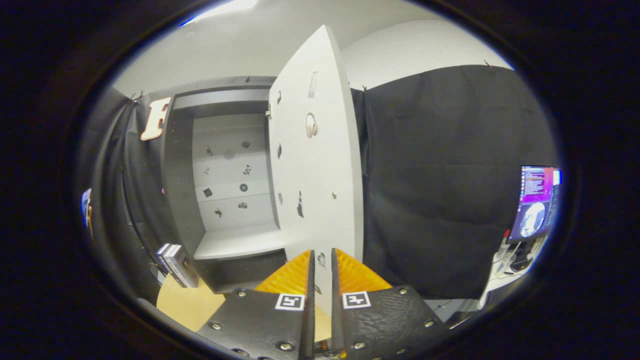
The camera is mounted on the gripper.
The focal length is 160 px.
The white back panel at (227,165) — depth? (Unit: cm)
65.9 cm
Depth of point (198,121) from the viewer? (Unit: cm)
55.6 cm
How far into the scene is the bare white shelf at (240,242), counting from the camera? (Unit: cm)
53.9 cm
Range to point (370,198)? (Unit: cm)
118.7 cm
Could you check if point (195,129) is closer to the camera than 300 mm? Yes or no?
no
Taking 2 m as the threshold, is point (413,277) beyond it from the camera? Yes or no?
no
